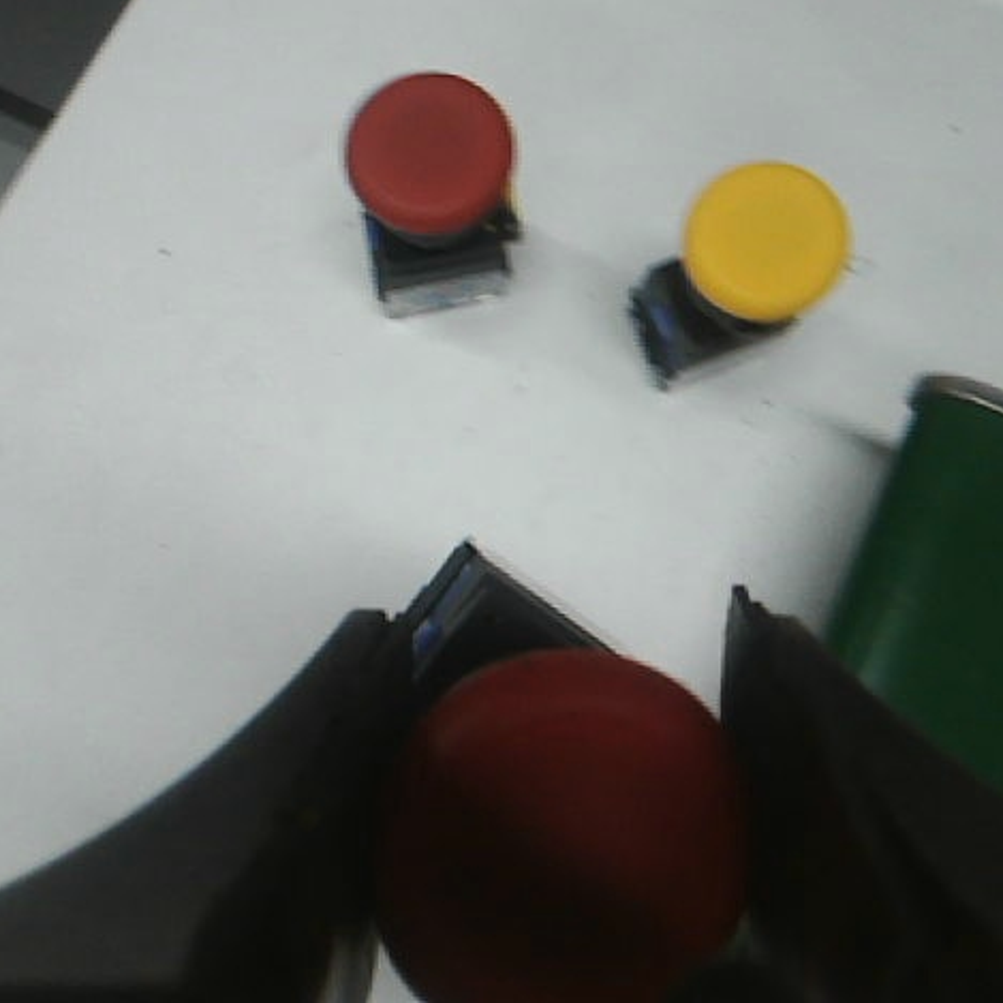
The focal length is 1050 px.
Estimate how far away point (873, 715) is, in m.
0.096
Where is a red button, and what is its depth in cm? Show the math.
Position in the image: (428, 142)
Edges: (347, 155), (512, 155)
Apparent size = 512 - 347 = 165 px
True size ≈ 3.6 cm
Depth = focal length * true size / apparent size = 1050 * 3.6 / 165 = 22.9 cm
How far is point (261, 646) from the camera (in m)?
0.281
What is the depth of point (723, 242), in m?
0.234
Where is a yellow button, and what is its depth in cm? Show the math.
Position in the image: (766, 238)
Edges: (729, 314), (801, 170)
Apparent size = sqrt((801 - 729)^2 + (314 - 170)^2) = 161 px
True size ≈ 3.7 cm
Depth = focal length * true size / apparent size = 1050 * 3.7 / 161 = 24.1 cm
